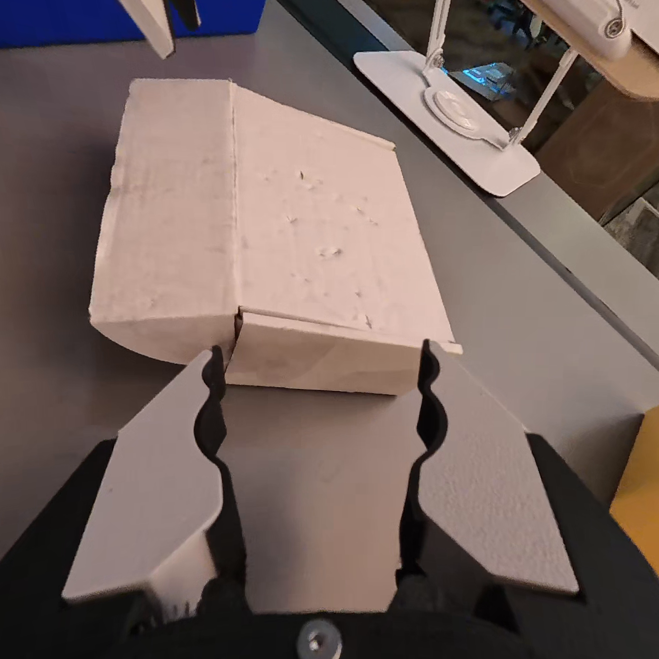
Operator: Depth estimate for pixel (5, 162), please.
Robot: It's about 205 mm away.
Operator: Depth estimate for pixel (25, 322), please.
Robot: It's about 163 mm away.
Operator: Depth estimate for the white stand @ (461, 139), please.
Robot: It's about 452 mm away.
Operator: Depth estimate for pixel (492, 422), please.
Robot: It's about 92 mm away.
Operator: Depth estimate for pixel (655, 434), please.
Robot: It's about 269 mm away.
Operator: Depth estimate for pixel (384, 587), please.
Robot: It's about 156 mm away.
